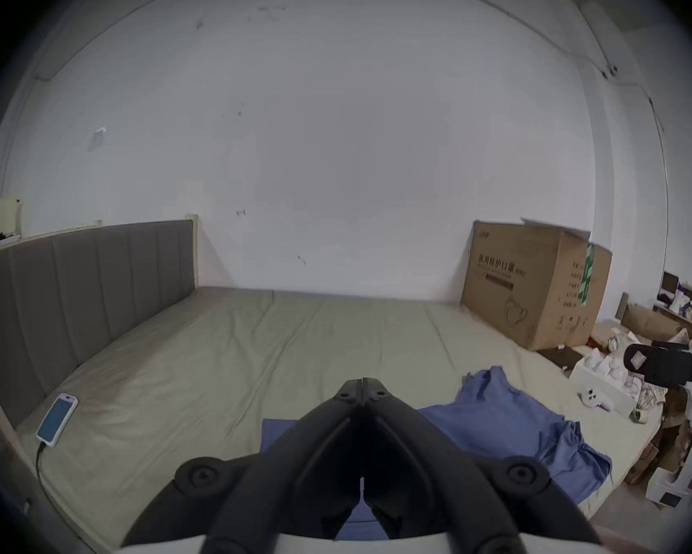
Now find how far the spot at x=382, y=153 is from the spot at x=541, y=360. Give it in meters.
roughly 1.154 m
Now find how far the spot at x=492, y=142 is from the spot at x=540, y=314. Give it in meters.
roughly 1.027 m
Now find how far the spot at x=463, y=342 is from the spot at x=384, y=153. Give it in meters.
roughly 0.939 m
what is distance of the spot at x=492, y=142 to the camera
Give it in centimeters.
About 104.7 cm from the camera.
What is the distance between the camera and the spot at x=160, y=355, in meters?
Around 0.484 m.
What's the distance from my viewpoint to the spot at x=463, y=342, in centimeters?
It's 74.6 cm away.
